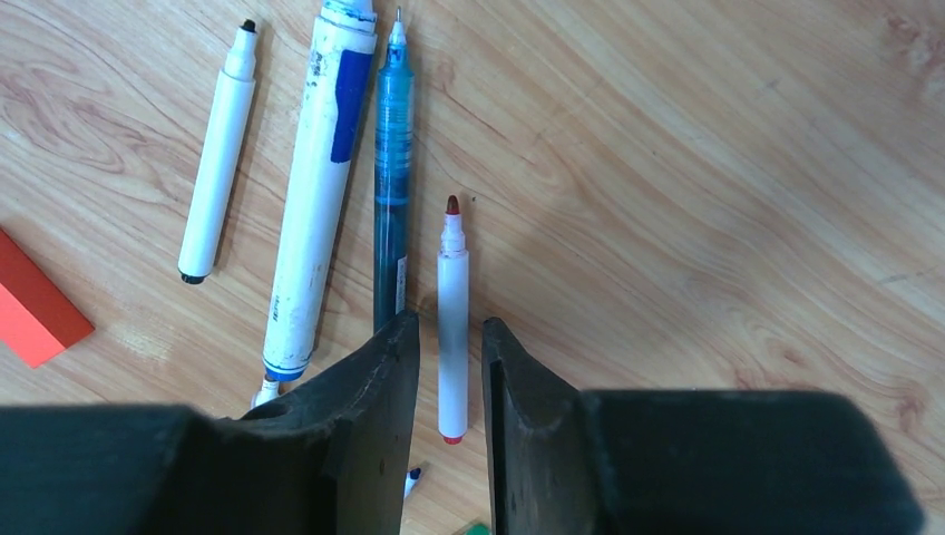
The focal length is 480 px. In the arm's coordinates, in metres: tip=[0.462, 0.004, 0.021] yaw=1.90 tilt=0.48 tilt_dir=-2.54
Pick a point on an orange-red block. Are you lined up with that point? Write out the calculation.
Orange-red block: pixel (44, 323)
Spot straight below the gripper: (448, 322)
Offset right in the image: about -0.148 m
Offset up in the image: about -0.011 m
Image right, in the arm's axes = (cos(yaw), sin(yaw)) = (cos(1.90), sin(1.90)) = (-0.323, 0.946)
Image up, in the arm's axes = (-sin(yaw), cos(yaw)) = (-0.946, -0.323)
Move = offset right * image right + offset up * image up = -0.148 * (-0.323, 0.946) + (-0.011) * (-0.946, -0.323) = (0.058, -0.136) m
Target = tip + move = (0.462, 0.004) + (0.058, -0.136) = (0.520, -0.132) m
Distance to move = sqrt(0.058^2 + (-0.136)^2) = 0.148 m
Lined up (within 0.02 m)? 0.148 >= 0.02, so no
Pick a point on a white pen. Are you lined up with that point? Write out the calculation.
White pen: pixel (234, 80)
Spot straight below the gripper: (448, 322)
Offset right in the image: about -0.054 m
Offset up in the image: about 0.070 m
Image right, in the arm's axes = (cos(yaw), sin(yaw)) = (cos(1.90), sin(1.90)) = (-0.323, 0.946)
Image up, in the arm's axes = (-sin(yaw), cos(yaw)) = (-0.946, -0.323)
Move = offset right * image right + offset up * image up = -0.054 * (-0.323, 0.946) + 0.070 * (-0.946, -0.323) = (-0.049, -0.074) m
Target = tip + move = (0.462, 0.004) + (-0.049, -0.074) = (0.413, -0.070) m
Distance to move = sqrt((-0.049)^2 + (-0.074)^2) = 0.089 m
Lined up (within 0.02 m)? 0.089 >= 0.02, so no
